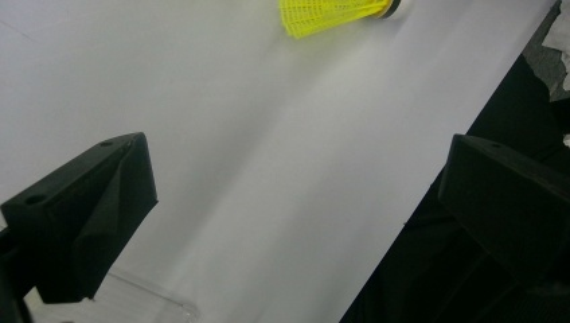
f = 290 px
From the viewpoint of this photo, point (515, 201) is 7.2 cm away.
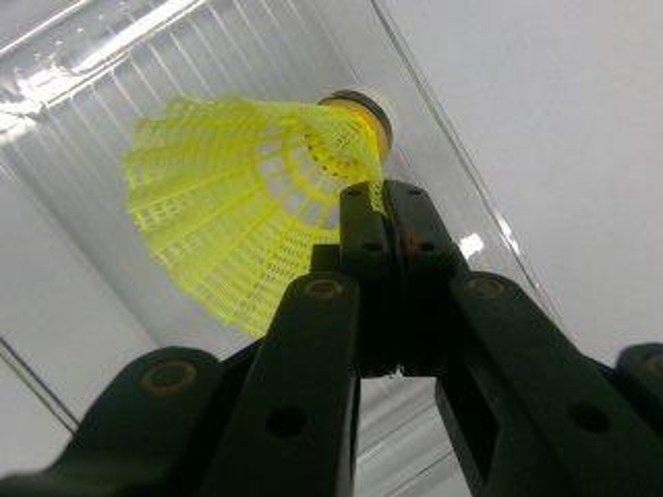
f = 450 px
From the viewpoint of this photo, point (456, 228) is 24.2 cm away.
